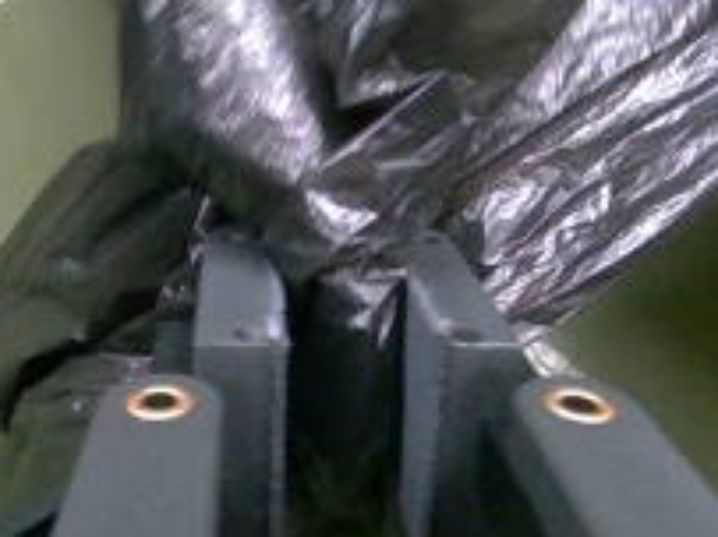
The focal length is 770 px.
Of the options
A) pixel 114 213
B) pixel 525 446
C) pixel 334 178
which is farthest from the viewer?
pixel 114 213

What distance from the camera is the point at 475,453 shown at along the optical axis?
82 millimetres

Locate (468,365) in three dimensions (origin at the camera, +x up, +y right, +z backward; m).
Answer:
(-0.009, 0.010, -0.078)

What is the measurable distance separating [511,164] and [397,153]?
0.016m

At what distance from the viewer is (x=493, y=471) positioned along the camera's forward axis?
0.078m

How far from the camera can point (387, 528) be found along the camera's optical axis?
100mm

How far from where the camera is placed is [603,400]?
0.074m

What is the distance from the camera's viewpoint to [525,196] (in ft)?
0.324

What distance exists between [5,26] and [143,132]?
0.107m

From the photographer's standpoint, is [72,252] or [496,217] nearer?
[496,217]

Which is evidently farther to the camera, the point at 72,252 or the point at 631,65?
the point at 72,252

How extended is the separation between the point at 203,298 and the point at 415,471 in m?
0.030

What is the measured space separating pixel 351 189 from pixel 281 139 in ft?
0.034

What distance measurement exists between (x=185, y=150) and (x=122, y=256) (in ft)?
0.127

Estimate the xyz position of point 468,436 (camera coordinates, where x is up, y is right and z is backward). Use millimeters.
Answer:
(-17, 11, -81)

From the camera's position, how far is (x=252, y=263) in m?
0.093

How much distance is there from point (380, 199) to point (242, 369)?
28 millimetres

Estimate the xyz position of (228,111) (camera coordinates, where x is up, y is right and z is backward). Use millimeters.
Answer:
(20, -16, -93)

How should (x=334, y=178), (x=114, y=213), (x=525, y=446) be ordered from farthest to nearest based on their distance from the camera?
(x=114, y=213) → (x=334, y=178) → (x=525, y=446)

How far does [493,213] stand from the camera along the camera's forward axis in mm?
98

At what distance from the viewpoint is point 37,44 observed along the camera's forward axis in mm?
186

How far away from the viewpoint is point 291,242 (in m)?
0.092
